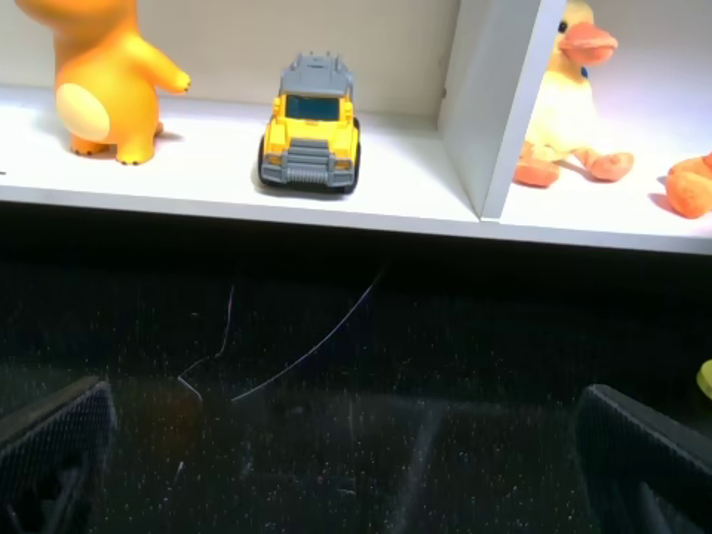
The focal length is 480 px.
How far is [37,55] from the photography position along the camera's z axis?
0.417 m

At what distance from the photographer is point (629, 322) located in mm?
387

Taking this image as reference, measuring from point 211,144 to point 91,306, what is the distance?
148 millimetres

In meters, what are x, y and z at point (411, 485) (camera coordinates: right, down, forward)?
(0.028, 0.113, 0.250)

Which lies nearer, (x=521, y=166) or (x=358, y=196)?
(x=358, y=196)

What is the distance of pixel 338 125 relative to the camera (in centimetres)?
28.2

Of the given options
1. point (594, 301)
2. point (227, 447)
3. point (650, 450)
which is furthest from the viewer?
point (594, 301)

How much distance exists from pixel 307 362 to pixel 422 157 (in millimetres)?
179

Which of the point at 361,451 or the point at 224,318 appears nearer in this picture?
the point at 361,451

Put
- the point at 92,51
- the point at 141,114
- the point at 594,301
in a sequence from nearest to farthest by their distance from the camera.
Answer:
1. the point at 92,51
2. the point at 141,114
3. the point at 594,301

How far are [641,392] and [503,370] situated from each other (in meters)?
0.088

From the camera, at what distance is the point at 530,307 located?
389mm

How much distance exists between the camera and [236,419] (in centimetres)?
26.9

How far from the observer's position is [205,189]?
0.298 meters

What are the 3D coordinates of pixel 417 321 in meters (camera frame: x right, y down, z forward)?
(0.044, 0.040, 0.359)

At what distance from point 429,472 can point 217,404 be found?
0.408ft

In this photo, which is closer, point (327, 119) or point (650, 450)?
point (650, 450)

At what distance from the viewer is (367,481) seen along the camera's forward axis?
0.249m

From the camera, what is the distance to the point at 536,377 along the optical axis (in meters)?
0.326

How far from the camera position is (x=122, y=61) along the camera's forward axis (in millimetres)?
286

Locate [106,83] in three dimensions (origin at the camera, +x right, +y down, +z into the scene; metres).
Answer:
(-0.155, -0.114, 0.285)

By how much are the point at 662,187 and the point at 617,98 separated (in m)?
0.086

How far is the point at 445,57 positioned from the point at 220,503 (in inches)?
15.06
